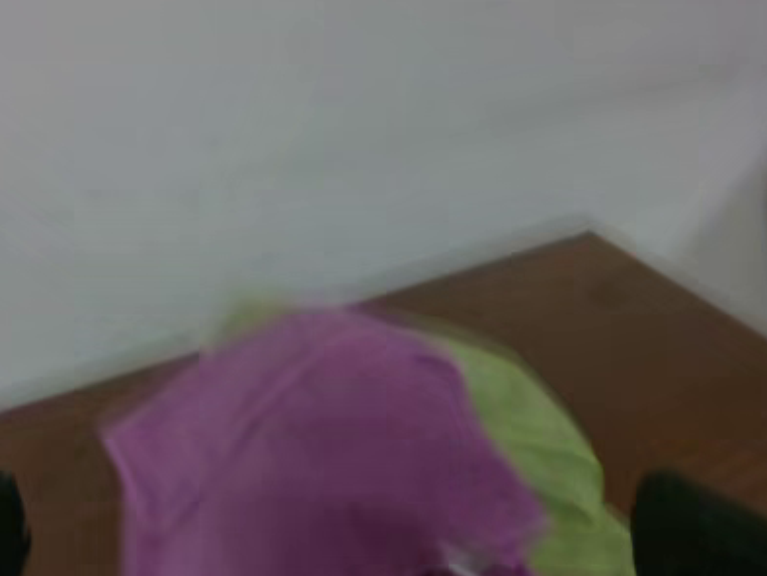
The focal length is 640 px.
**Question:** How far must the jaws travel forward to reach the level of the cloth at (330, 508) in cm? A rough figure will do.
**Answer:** 17 centimeters

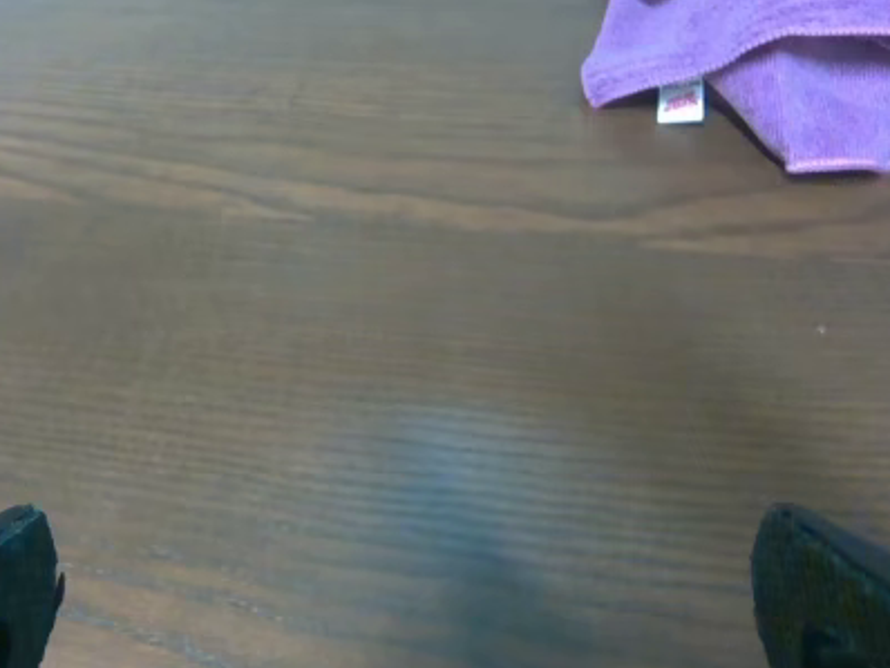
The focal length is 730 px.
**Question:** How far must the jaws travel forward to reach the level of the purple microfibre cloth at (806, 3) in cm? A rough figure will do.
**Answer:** 26 centimeters

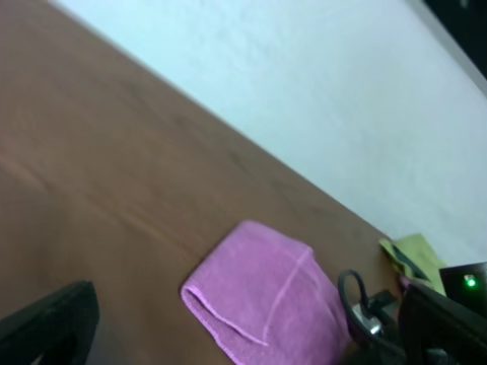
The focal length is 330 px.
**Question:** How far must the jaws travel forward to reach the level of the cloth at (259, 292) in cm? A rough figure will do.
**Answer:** 21 centimeters

